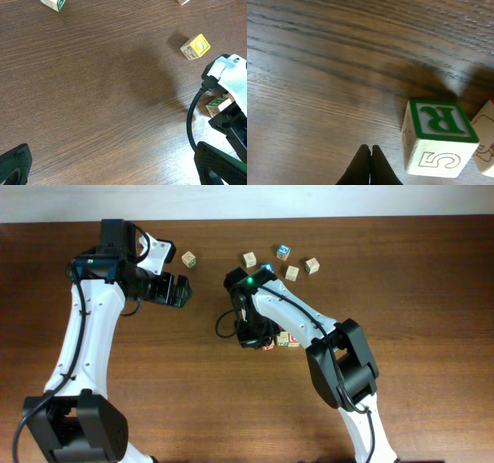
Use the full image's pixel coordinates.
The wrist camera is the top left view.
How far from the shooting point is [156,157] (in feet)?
0.998

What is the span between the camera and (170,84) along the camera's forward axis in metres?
0.313

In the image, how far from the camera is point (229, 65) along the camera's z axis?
21.2cm

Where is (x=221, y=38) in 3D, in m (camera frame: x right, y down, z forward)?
(0.197, -0.108, 0.344)

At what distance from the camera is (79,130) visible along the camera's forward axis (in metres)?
0.272

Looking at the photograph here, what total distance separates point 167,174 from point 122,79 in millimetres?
191

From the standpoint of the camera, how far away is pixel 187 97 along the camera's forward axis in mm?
322

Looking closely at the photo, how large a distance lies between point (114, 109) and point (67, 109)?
0.079 meters

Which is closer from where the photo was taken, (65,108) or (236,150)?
(236,150)

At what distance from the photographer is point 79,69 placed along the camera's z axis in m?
0.275

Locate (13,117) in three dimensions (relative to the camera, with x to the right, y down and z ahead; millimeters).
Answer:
(-170, 39, 248)

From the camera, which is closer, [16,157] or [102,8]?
[16,157]

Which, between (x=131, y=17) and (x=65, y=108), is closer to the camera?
(x=65, y=108)

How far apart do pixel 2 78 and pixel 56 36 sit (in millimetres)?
107

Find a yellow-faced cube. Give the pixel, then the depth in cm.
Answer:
(196, 47), 29.4 cm

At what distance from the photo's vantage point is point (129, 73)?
0.295 m

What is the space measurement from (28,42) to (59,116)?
0.426 feet

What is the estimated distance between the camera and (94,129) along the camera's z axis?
278 mm
